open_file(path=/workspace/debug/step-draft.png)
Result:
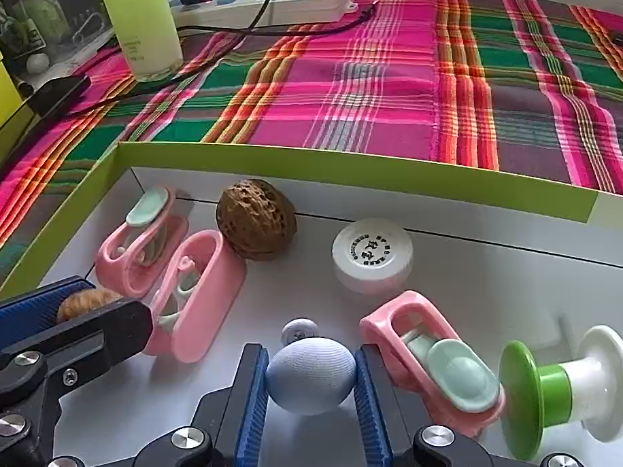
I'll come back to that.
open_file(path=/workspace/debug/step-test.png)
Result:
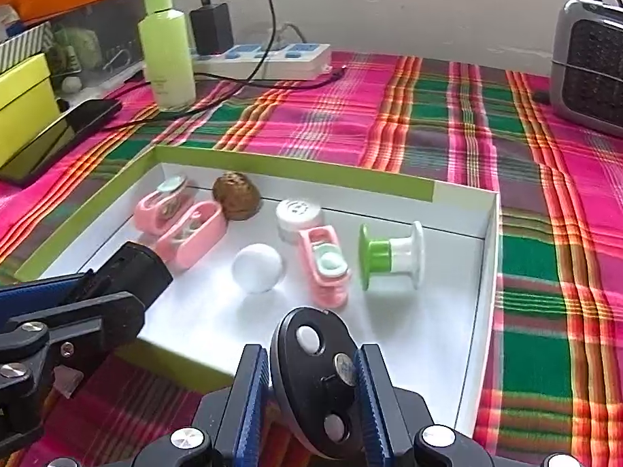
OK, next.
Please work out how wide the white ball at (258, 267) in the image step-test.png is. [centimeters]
Roughly 2.8 cm.
